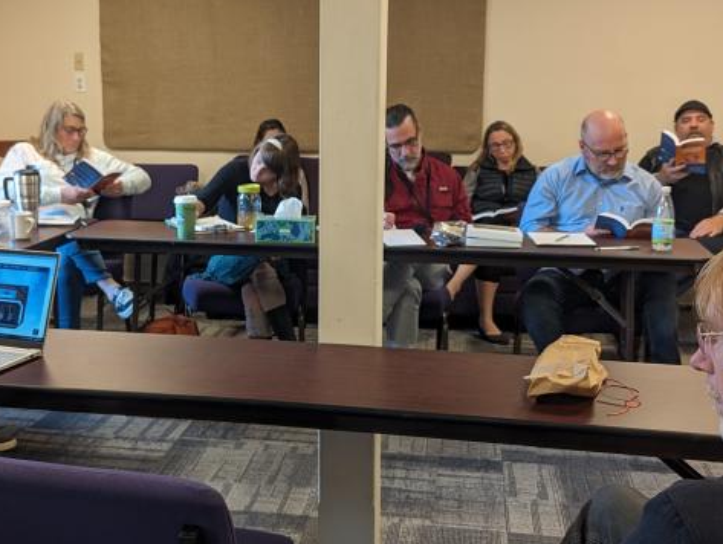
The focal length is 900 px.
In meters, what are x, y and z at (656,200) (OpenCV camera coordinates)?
(1.29, -0.31, 4.09)

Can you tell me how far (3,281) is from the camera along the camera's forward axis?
6.63 feet

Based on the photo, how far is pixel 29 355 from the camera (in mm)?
1955

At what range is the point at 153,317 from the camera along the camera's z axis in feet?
15.9

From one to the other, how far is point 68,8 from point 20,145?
210 centimetres

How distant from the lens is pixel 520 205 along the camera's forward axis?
531 centimetres

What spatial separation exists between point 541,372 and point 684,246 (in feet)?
6.89

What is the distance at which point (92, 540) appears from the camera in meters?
1.19

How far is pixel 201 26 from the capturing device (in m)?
5.97

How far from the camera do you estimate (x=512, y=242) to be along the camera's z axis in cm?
362

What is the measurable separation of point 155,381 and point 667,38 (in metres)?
4.79

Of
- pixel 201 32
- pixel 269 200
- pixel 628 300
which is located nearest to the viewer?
pixel 628 300

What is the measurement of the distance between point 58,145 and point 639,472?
3.04m

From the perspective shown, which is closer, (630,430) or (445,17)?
(630,430)

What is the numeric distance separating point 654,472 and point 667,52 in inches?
129

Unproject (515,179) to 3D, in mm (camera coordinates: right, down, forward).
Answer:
(898, -545, 5394)

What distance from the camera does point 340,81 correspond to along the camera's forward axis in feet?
6.68

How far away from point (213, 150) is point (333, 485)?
4.36m

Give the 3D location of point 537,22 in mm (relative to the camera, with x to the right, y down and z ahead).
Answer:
(1092, -1572, 5765)

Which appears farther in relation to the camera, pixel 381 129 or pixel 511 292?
pixel 511 292

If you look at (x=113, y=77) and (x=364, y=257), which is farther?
(x=113, y=77)

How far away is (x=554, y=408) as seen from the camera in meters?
1.74

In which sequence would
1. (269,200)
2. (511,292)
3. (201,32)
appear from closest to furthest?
(269,200) < (511,292) < (201,32)
